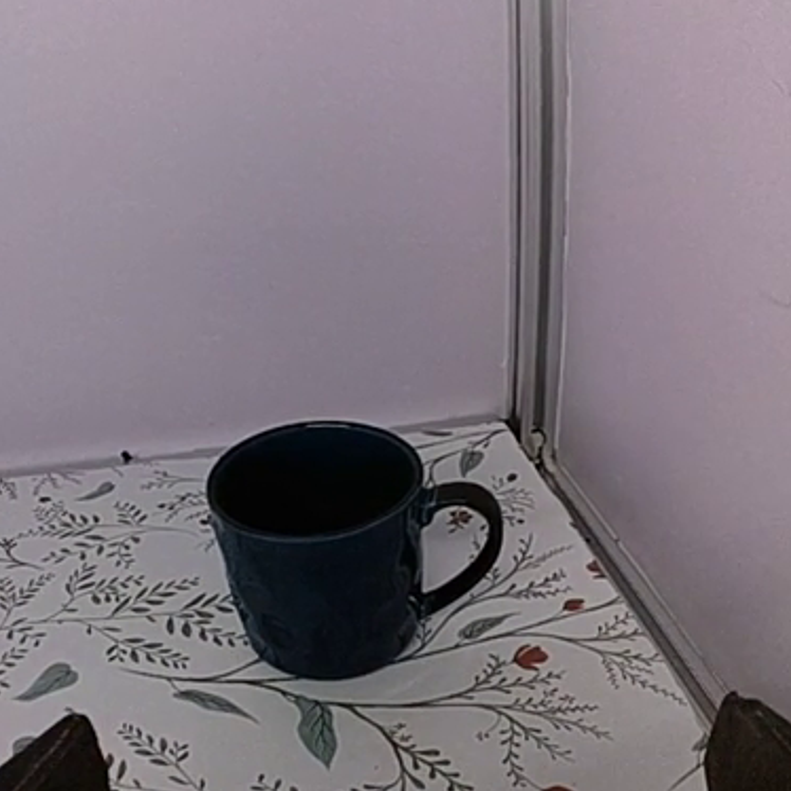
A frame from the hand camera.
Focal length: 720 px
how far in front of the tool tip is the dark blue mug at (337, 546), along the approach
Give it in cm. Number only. 14.5
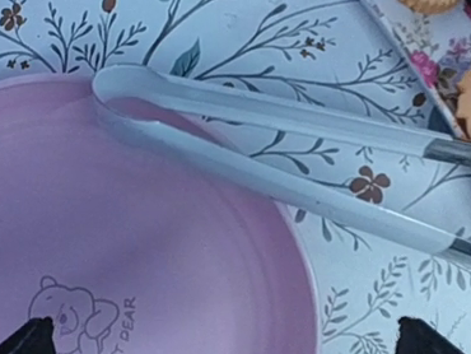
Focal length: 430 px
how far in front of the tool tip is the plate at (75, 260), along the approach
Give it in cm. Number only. 6.3
